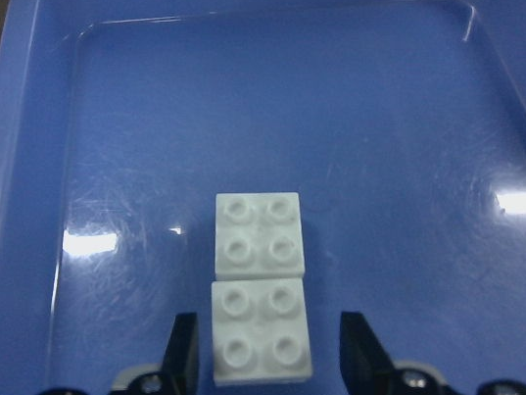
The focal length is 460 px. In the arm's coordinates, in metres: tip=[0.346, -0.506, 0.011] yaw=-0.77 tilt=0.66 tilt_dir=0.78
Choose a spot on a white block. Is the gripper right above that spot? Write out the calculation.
White block: pixel (258, 316)
Going straight down, the gripper lands at: (268, 338)
Offset right in the picture ≈ -0.004 m
Offset up in the picture ≈ 0.006 m
Picture right, in the arm's axes = (cos(yaw), sin(yaw)) = (cos(-0.77), sin(-0.77)) = (0.718, -0.696)
Picture up, in the arm's axes = (-sin(yaw), cos(yaw)) = (0.696, 0.718)
Move = offset right × picture right + offset up × picture up = -0.004 × (0.718, -0.696) + 0.006 × (0.696, 0.718) = (0.001, 0.007) m
New position = tip + move = (0.346, -0.506) + (0.001, 0.007) = (0.347, -0.499) m
Length of the move = √(0.001² + 0.007²) = 0.007 m
Lined up (within 0.02 m)? 0.007 < 0.02, so yes
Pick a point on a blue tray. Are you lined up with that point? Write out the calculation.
Blue tray: pixel (364, 76)
Going straight down, the gripper lands at: (268, 338)
Offset right in the picture ≈ 0.056 m
Offset up in the picture ≈ 0.128 m
Picture right, in the arm's axes = (cos(yaw), sin(yaw)) = (cos(-0.77), sin(-0.77)) = (0.718, -0.696)
Picture up, in the arm's axes = (-sin(yaw), cos(yaw)) = (0.696, 0.718)
Move = offset right × picture right + offset up × picture up = 0.056 × (0.718, -0.696) + 0.128 × (0.696, 0.718) = (0.129, 0.053) m
New position = tip + move = (0.346, -0.506) + (0.129, 0.053) = (0.475, -0.453) m
Length of the move = √(0.129² + 0.053²) = 0.139 m
Lined up (within 0.02 m)? 0.139 ≥ 0.02, so no
